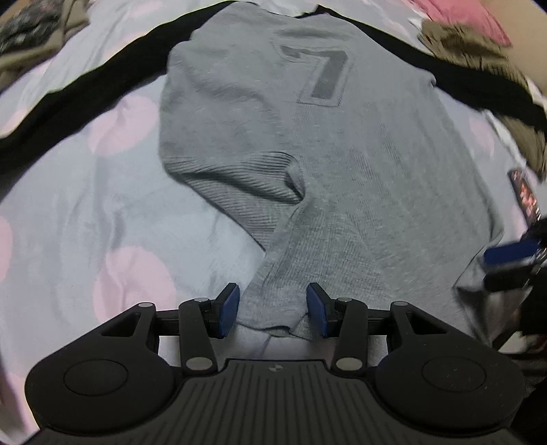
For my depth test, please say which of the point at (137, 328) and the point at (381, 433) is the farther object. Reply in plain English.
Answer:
The point at (137, 328) sits farther back.
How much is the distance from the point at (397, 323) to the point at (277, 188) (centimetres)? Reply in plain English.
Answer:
I get 12.7 cm.
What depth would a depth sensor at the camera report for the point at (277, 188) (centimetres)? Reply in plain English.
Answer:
It's 18.0 cm away.
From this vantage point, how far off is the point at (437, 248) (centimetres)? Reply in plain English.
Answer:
Close to 19.3 cm.
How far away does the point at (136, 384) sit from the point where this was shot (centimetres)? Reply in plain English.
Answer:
The camera is 4.6 cm from the point at (136, 384).
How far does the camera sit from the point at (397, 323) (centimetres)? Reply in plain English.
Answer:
That's 7.7 cm.
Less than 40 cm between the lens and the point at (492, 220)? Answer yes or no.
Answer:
Yes.
